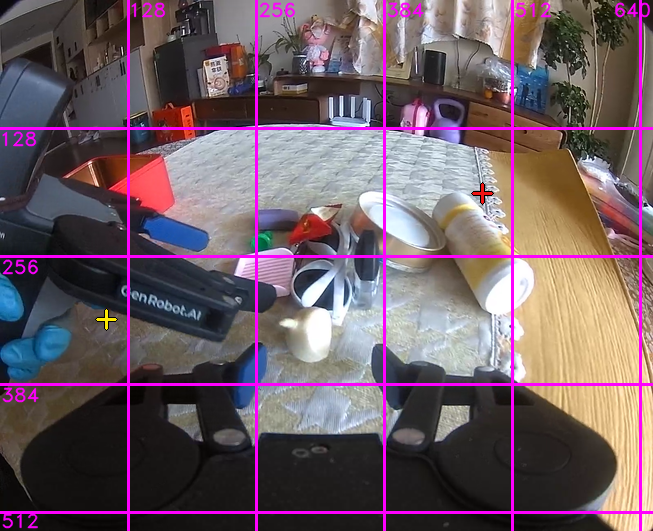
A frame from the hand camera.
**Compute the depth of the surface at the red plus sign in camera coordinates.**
13.2in

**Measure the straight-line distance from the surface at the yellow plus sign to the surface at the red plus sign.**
16.6in

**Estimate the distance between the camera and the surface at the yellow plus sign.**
7.8in

